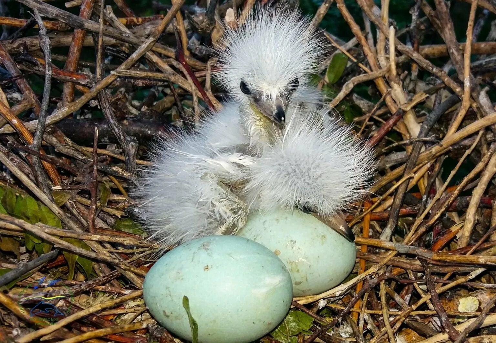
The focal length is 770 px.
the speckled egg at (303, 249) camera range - 26.6 centimetres
